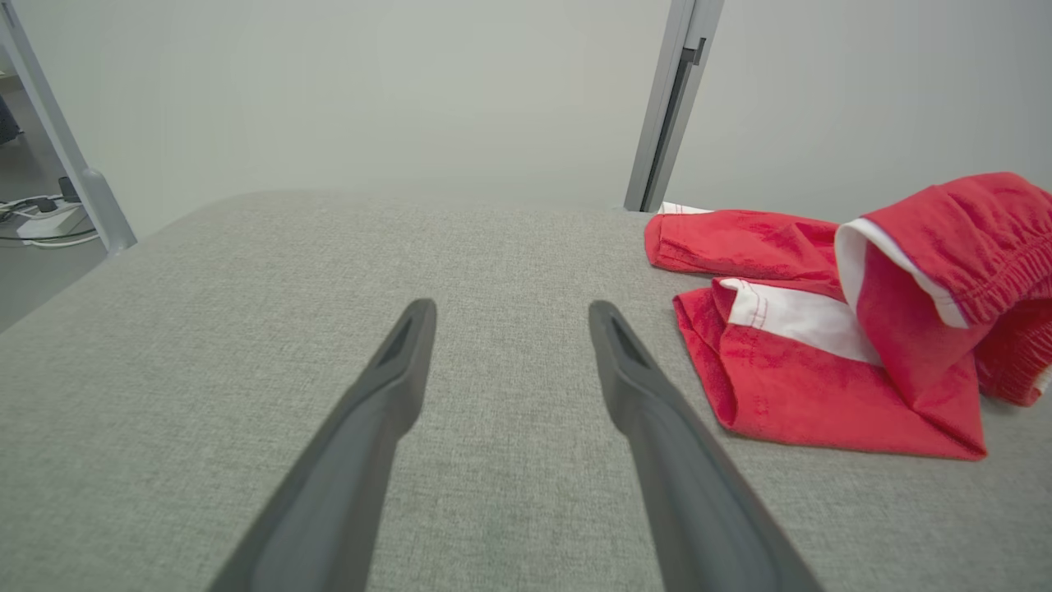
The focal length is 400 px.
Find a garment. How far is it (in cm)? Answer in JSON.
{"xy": [864, 317], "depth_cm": 20.7}
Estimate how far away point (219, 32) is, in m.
0.564
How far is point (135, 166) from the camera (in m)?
0.700
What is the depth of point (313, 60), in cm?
58.4
